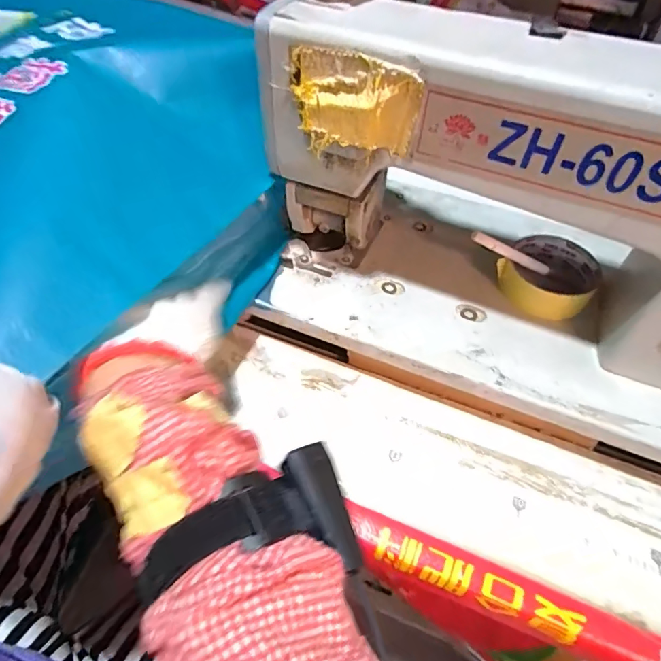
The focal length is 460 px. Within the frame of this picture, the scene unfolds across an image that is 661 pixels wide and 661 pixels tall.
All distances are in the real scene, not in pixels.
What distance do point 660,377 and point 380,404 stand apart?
0.720ft

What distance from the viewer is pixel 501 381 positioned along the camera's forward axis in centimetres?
36.2

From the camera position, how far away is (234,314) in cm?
38.2

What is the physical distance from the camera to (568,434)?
1.288 ft

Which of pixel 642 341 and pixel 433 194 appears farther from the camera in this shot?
pixel 433 194

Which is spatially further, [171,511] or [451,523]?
[451,523]

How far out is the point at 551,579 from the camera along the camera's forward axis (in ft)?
1.04

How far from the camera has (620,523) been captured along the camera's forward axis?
0.35 metres

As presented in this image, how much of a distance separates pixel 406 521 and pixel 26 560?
36.5cm

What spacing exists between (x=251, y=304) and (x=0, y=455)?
0.25 metres

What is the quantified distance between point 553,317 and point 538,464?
12.6 cm

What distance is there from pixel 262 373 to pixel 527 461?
239 millimetres

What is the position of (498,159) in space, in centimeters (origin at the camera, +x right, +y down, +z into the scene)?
(10.7, -10.9, 29.2)

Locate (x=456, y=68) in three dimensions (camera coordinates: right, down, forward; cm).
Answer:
(7.4, -15.3, 26.6)

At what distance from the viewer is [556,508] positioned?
354 millimetres

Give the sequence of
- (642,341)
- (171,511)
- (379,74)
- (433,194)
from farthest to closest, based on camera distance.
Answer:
1. (433,194)
2. (642,341)
3. (379,74)
4. (171,511)

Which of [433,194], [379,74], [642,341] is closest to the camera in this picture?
[379,74]

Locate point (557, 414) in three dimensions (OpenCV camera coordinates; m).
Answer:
(0.174, 0.065, 0.352)

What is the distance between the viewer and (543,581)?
0.32 m

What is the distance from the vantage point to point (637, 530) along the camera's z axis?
348 millimetres

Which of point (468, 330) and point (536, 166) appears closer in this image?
point (536, 166)

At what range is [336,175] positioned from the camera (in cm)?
35.2

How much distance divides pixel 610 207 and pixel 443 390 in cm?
19.6
